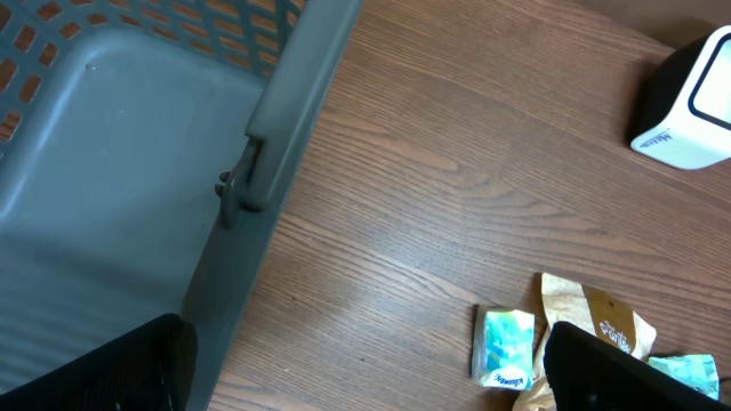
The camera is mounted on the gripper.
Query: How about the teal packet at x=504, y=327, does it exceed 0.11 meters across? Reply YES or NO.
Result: NO
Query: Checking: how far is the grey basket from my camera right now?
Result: 0.349 meters
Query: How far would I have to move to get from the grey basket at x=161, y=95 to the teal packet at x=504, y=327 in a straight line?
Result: 0.394 meters
